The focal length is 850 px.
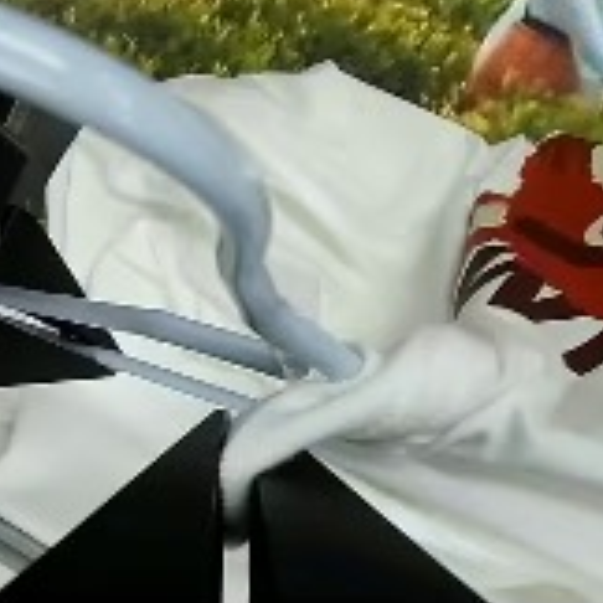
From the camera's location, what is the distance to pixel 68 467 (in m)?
0.479

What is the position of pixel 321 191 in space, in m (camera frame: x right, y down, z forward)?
(0.010, -0.057, 0.452)

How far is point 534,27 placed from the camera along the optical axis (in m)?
0.450

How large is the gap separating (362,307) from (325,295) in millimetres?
21

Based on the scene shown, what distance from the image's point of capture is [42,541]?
0.479 meters

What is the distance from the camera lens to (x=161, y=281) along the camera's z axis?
0.479m

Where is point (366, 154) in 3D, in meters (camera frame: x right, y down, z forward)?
(0.034, -0.077, 0.453)

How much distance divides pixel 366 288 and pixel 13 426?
220 mm

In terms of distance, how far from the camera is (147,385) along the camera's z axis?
0.474m

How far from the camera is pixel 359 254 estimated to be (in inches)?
17.82

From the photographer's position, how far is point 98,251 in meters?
0.485

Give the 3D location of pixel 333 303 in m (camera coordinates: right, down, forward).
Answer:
(0.016, 0.001, 0.451)

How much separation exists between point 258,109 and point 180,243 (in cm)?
8.4

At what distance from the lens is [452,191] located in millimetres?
442

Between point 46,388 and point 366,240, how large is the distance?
203mm

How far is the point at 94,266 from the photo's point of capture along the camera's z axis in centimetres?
48.5

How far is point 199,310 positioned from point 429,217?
0.135m
